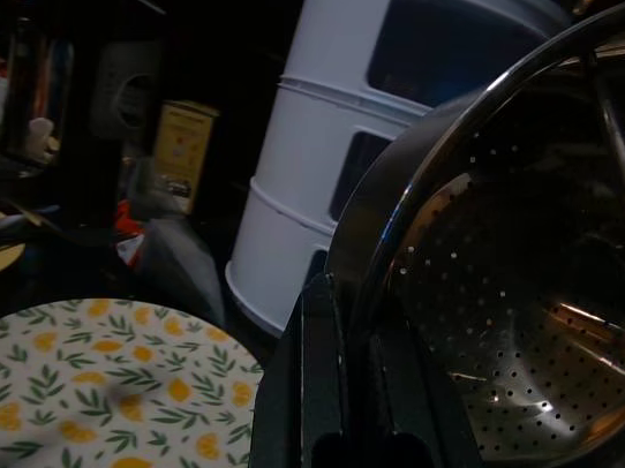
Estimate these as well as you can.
Find the depth of the perforated steel colander at 533,331.
16.9 centimeters

Find the distance between the point at 535,294 and the camera.
16.8 centimeters

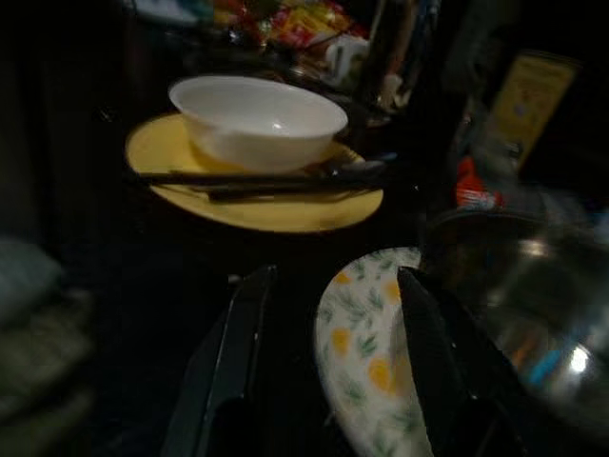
Find the depth of the patterned plate at 366,356.
18.1 centimeters

Find the distance between the point at 305,188 and the camera.
30.5 centimeters

